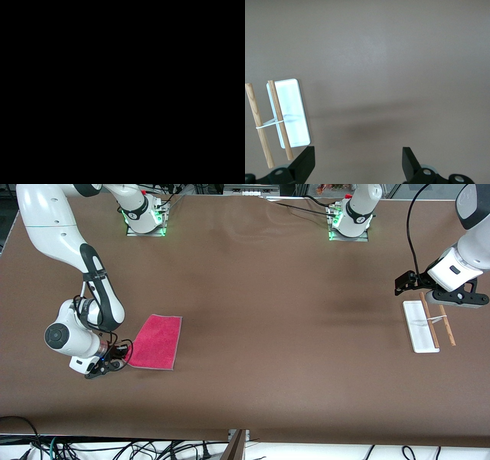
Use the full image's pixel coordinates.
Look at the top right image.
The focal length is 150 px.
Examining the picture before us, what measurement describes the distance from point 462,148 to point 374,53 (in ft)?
1.543

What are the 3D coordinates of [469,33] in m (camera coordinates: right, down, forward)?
(0.335, -0.199, 0.491)

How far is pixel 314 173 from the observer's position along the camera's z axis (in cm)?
55.4

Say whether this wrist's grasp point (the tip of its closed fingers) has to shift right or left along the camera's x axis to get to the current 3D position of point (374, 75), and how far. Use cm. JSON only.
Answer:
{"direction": "right", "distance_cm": 3.0}

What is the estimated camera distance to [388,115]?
1.725ft

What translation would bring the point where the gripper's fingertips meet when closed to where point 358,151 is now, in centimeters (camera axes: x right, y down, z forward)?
(-2.6, 14.8, 37.8)

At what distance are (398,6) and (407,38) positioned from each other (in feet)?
0.344

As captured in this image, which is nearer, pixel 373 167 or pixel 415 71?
pixel 415 71

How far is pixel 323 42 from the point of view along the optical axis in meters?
0.493

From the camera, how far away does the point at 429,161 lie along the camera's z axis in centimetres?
54.9

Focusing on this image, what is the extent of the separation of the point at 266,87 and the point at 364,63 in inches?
13.81

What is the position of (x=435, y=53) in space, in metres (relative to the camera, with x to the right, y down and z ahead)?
(0.227, -0.137, 0.499)

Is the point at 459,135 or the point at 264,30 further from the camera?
the point at 459,135

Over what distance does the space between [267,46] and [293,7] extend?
15.5cm

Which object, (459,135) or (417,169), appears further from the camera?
(459,135)

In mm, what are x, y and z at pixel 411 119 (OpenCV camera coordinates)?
(152, 93, 528)

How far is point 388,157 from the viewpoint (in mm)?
546

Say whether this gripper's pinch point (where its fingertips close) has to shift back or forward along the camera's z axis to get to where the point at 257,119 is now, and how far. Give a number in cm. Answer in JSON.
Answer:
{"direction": "forward", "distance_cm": 22.6}

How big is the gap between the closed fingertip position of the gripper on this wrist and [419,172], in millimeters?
75

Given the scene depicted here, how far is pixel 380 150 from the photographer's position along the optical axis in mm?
542

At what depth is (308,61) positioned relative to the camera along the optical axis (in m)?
0.501

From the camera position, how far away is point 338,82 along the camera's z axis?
510mm

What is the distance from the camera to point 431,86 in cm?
51.3

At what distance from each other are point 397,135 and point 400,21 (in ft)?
1.287

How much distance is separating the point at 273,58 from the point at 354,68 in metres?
0.276
